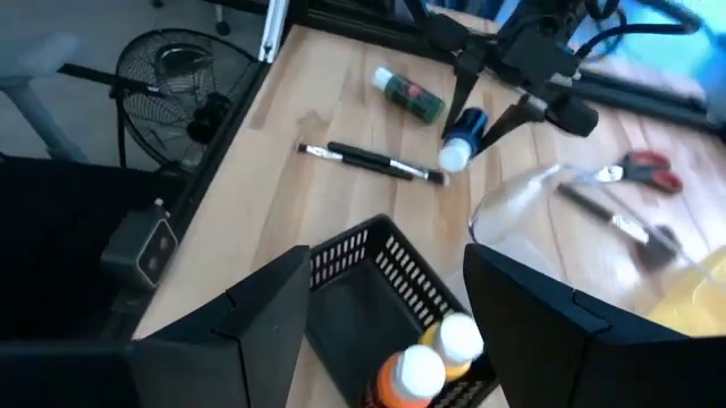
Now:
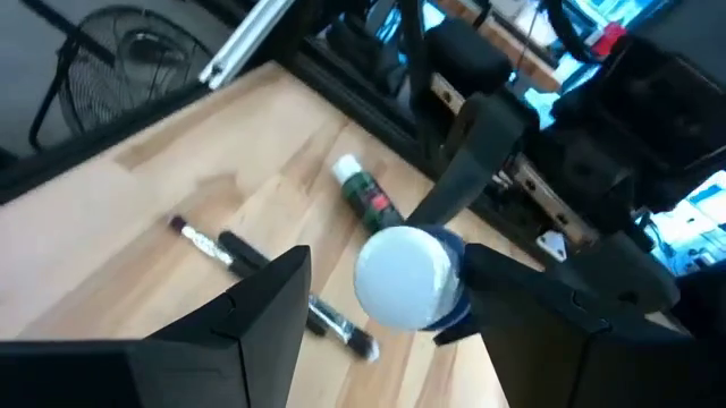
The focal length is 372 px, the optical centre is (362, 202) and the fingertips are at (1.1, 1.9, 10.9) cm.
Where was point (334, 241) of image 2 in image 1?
[394, 127]
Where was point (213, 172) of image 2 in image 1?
[303, 113]
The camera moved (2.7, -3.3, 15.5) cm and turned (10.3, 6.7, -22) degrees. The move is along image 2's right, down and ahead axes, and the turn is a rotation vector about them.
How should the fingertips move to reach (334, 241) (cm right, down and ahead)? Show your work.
In image 1: (394, 127)
Lens distortion: small
With the camera's turn undone = (394, 127) rotated by (-10.3, -6.7, 22) degrees = (364, 202)
Disparity in y = 202 - 241 = -39 px
Pixels from centre = 202 - 202 = 0 px
Depth = (focal length × move down - pixels from centre × move ahead) / disparity = (372 × (-3.3) - 0 × 15.5) / (-39) = (-1227.6 - 0) / (-39) = -1227.6 / (-39) = 31.5 cm
Right of the camera = (x - centre x) × depth / focal length = (334 - 362) × 31.5 / 372 = -2.4 cm
Down from the camera = (y - centre y) × depth / focal length = (241 - 202) × 31.5 / 372 = 3.3 cm
Offset = (right, down, depth) - fingertips = (-2.4, 3.3, 31.5) - (1.1, 1.9, 10.9) = (-3.5, 1.4, 20.6) cm
Between the fingers? no
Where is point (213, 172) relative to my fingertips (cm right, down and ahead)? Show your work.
In image 1: (303, 113)
Lens distortion: small
With the camera's turn undone = (303, 113) rotated by (-10.3, -6.7, 22) degrees = (286, 155)
Disparity in x = 286 - 213 = 73 px
Pixels from centre = 286 - 362 = -76 px
Depth = (focal length × move right - pixels from centre × move ahead) / disparity = (372 × 2.7 - (-76) × 15.5) / 73 = (1004.4 - (-1178)) / 73 = 2182.4 / 73 = 29.9 cm
Right of the camera = (x - centre x) × depth / focal length = (213 - 362) × 29.9 / 372 = -12.0 cm
Down from the camera = (y - centre y) × depth / focal length = (172 - 202) × 29.9 / 372 = -2.4 cm
Offset = (right, down, depth) - fingertips = (-12.0, -2.4, 29.9) - (1.1, 1.9, 10.9) = (-13.1, -4.3, 19.0) cm
Between the fingers? no
